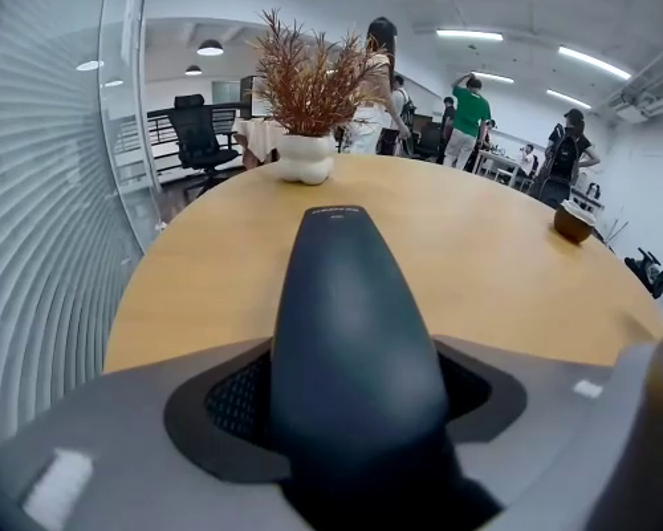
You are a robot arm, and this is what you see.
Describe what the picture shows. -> A wide-angle view over a dark gripper shows a round wooden table with a plant in a white vase and a brown cup, with several people standing in a bright room behind it.
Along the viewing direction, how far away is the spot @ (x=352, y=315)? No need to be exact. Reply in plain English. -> Somewhere near 81 mm.
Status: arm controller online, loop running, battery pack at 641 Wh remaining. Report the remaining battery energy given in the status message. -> 641 Wh
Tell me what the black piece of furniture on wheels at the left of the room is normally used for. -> Sitting on
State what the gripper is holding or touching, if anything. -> The gripper does not appear to be holding any object.
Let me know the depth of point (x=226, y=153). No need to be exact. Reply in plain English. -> Close to 1839 mm.
